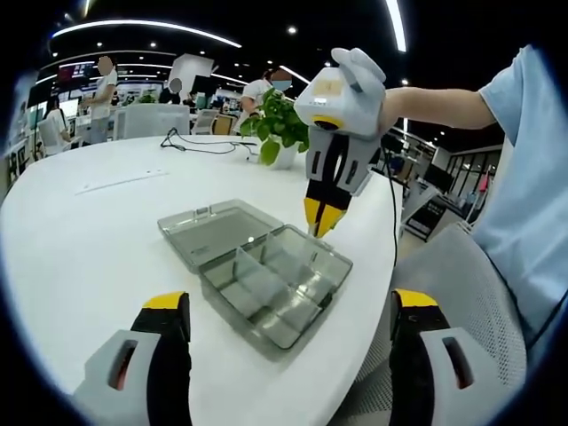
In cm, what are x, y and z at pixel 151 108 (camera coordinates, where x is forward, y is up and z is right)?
(74.0, 59.9, -79.6)

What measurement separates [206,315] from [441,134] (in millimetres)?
6164

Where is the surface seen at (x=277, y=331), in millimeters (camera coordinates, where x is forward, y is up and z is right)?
(170, -127, -12)

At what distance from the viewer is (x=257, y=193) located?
18.46 inches

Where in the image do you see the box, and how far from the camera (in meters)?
[306,305], 0.156 meters

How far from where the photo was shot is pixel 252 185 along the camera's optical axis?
1.656ft

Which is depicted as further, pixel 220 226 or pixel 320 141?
pixel 220 226

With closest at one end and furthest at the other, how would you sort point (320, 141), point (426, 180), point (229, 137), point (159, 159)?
point (320, 141), point (159, 159), point (229, 137), point (426, 180)

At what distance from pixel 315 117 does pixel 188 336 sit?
6.72 inches

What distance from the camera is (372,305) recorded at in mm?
231

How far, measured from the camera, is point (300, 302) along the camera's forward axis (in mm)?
160

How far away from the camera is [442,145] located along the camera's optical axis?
3915 mm

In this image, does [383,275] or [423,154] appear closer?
[383,275]

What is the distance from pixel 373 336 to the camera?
7.19 inches

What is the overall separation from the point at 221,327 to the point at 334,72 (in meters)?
0.256

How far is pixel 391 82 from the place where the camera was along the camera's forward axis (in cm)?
299.8

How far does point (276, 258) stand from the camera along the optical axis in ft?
0.899

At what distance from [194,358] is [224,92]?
6.140 m
